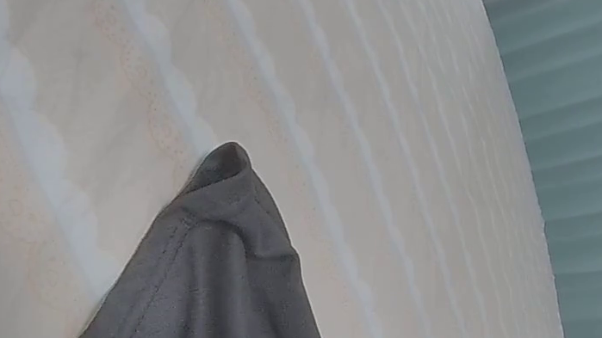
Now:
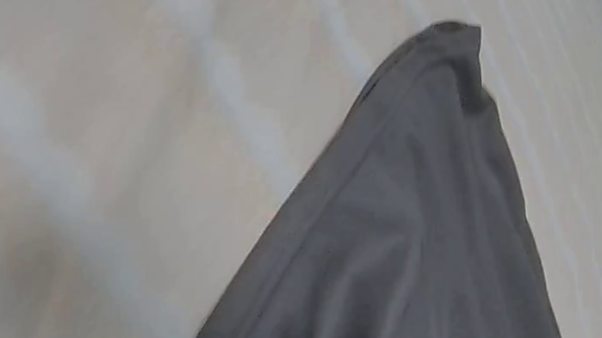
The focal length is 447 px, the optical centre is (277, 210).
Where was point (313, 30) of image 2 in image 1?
[26, 250]
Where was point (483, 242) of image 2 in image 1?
out of view
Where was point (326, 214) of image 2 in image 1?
out of view
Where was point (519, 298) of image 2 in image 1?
out of view
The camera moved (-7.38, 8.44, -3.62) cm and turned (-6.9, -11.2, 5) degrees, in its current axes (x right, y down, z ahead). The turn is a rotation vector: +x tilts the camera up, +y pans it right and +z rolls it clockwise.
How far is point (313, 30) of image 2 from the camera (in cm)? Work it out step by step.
Match in image 1: (26, 250)
Lens distortion: too large to triangulate
Depth ≈ 19.6 cm
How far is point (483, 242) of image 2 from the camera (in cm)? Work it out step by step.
Match in image 1: out of view, so can't triangulate
Depth ≈ 24.6 cm
